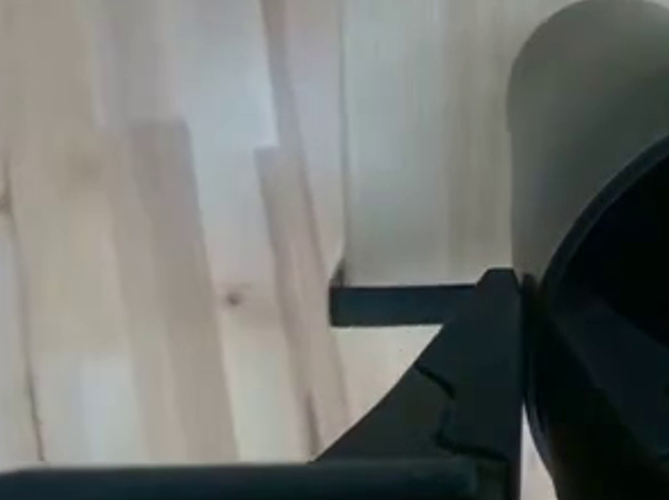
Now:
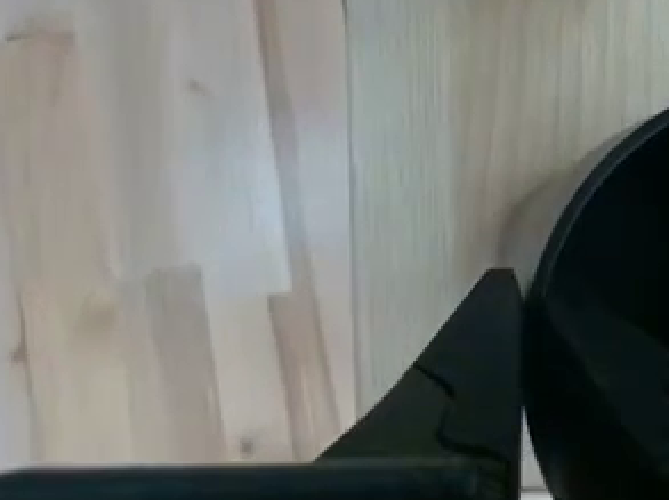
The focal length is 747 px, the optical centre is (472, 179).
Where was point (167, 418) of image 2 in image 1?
[154, 271]
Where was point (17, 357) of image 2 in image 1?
[1, 206]
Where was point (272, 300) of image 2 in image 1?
[259, 153]
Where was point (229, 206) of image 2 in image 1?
[215, 60]
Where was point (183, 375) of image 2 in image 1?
[170, 228]
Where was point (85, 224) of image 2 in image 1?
[69, 75]
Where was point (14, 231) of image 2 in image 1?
out of view
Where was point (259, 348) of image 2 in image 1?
[245, 202]
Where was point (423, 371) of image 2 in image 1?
on the gripper
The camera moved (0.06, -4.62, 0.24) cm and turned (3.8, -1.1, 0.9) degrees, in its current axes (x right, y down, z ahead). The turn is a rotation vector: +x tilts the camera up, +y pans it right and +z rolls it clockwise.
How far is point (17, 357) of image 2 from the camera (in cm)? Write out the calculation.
Same point in image 1: (1, 206)
Lens distortion: small
Corrected for the turn = (1, 206) rotated by (-3.8, 1.1, -0.9) degrees = (19, 262)
Shift in y = 262 - 357 = -95 px
Pixels from centre = 262 - 179 = 83 px
Depth = (focal length · move down - pixels from centre · move ahead) / shift = (747 · (-4.62) - 83 · 0.24) / (-95) = (-3451.14 - 19.92) / (-95) = -3471.06 / (-95) = 36.5 cm
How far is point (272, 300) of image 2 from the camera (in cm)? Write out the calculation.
Same point in image 1: (259, 153)
Lens distortion: small
Corrected for the turn = (259, 153) rotated by (-3.8, 1.1, -0.9) degrees = (274, 206)
Shift in y = 206 - 300 = -94 px
Pixels from centre = 206 - 179 = 27 px
Depth = (focal length · move down - pixels from centre · move ahead) / shift = (747 · (-4.62) - 27 · 0.24) / (-94) = (-3451.14 - 6.48) / (-94) = -3457.62 / (-94) = 36.8 cm
